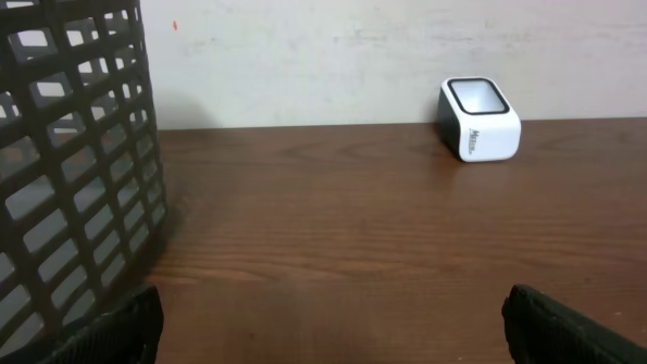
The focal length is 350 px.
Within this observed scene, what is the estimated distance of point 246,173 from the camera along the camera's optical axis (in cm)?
49.4

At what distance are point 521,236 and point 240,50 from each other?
0.473m

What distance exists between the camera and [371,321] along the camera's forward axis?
0.942ft

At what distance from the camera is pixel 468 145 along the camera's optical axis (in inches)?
19.13

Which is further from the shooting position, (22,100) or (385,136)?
(385,136)

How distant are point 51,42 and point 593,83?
0.733 meters

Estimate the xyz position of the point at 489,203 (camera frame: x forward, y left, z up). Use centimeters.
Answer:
(41.7, -19.9, -2.6)

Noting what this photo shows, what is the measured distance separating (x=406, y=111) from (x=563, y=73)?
0.268 meters

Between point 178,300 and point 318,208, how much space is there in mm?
177

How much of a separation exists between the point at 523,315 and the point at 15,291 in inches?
9.64

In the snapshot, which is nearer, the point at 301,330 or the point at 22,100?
the point at 22,100

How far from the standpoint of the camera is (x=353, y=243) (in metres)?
0.366

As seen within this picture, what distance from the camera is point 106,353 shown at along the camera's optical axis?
7.9 cm

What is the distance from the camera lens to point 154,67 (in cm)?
57.7

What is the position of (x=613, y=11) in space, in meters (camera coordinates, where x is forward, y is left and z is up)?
(0.530, -0.448, 0.263)

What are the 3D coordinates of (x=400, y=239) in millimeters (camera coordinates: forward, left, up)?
(368, -81, -60)

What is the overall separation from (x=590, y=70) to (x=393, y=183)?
421mm

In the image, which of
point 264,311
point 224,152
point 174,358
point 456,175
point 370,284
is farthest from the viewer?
point 224,152

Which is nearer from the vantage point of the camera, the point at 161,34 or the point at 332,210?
the point at 332,210

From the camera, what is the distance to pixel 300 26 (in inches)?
21.35

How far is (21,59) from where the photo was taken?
0.579 feet

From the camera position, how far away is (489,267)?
332mm

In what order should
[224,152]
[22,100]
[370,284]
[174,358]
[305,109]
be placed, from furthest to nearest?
[305,109] → [224,152] → [370,284] → [174,358] → [22,100]
